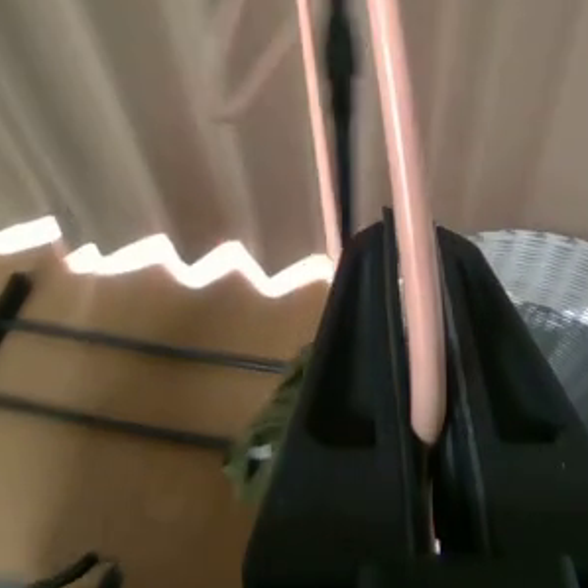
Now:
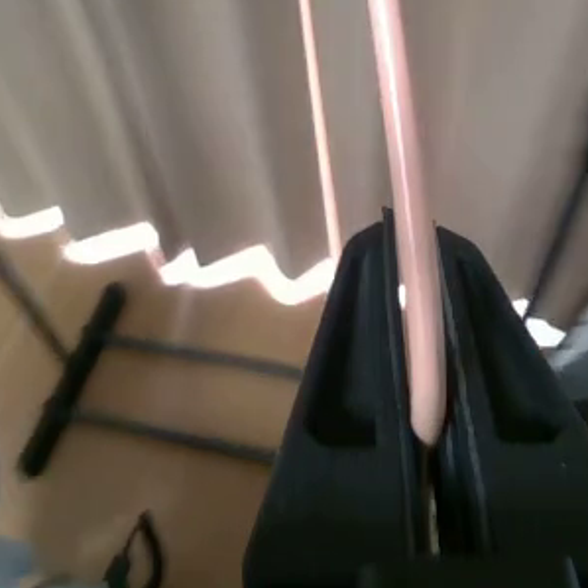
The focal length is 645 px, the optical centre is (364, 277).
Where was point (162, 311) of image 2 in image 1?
[66, 298]
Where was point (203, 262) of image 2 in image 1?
[106, 250]
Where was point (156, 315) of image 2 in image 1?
[60, 302]
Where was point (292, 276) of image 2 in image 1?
[189, 262]
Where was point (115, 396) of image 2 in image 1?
[16, 381]
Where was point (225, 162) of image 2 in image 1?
[101, 149]
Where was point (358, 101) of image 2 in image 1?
[204, 82]
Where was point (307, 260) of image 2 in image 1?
[202, 247]
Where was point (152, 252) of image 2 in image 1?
[56, 242]
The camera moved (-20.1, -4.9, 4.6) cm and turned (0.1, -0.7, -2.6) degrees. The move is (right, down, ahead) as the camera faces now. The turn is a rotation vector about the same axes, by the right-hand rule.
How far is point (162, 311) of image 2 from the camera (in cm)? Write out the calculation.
Match in image 1: (66, 298)
Lens distortion: small
Without the rotation = (66, 298) rotated by (-0.1, 0.7, 2.6) degrees = (75, 286)
Disparity in x = 75 - 162 = -87 px
Pixels from centre = 75 - 364 = -289 px
Depth = (focal length * move right - pixels from centre * move ahead) / disparity = (645 * (-20.1) - (-289) * 4.6) / (-87) = (-12964.5 - (-1329.4)) / (-87) = -11635.1 / (-87) = 133.7 cm
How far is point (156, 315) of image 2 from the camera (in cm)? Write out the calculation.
Match in image 1: (60, 302)
Lens distortion: small
Without the rotation = (60, 302) rotated by (-0.1, 0.7, 2.6) degrees = (69, 289)
Disparity in x = 69 - 156 = -87 px
Pixels from centre = 69 - 364 = -295 px
Depth = (focal length * move right - pixels from centre * move ahead) / disparity = (645 * (-20.1) - (-295) * 4.6) / (-87) = (-12964.5 - (-1357)) / (-87) = -11607.5 / (-87) = 133.4 cm
